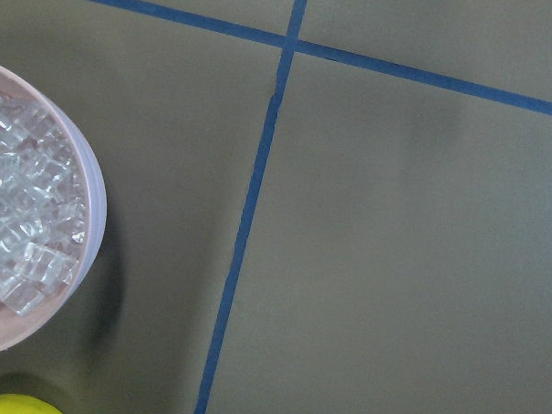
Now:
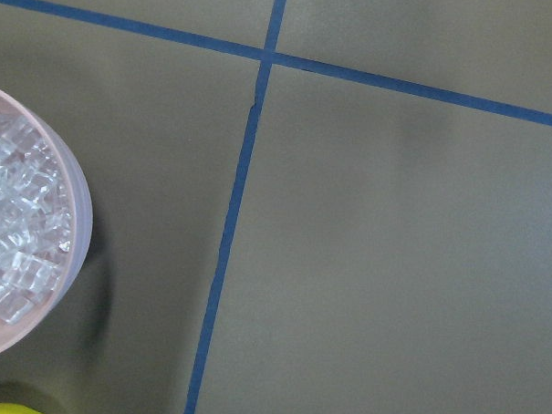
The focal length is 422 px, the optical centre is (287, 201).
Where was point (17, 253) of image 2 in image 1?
[29, 244]
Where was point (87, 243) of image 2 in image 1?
[101, 234]
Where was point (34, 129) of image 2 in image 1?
[48, 114]
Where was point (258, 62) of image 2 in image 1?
[280, 49]
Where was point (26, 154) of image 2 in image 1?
[39, 141]
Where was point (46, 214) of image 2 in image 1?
[58, 204]
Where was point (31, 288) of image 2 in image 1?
[43, 280]
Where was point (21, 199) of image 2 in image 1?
[33, 187]
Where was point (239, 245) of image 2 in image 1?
[255, 240]
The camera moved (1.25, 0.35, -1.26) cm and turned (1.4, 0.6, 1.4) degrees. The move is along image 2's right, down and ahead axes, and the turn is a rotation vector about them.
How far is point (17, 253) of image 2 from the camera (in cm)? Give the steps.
In image 1: (29, 244)
Lens distortion: small
Corrected for the turn = (29, 244) rotated by (-1.4, -0.6, -1.4) degrees = (23, 261)
Parallax in y = 261 − 253 = 8 px, too small to triangulate
Estimated depth ≈ 31.7 cm
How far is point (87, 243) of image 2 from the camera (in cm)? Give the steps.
In image 1: (101, 234)
Lens distortion: small
Corrected for the turn = (101, 234) rotated by (-1.4, -0.6, -1.4) degrees = (96, 249)
Parallax in x = 96 − 87 = 9 px, too small to triangulate
Estimated depth ≈ 31.4 cm
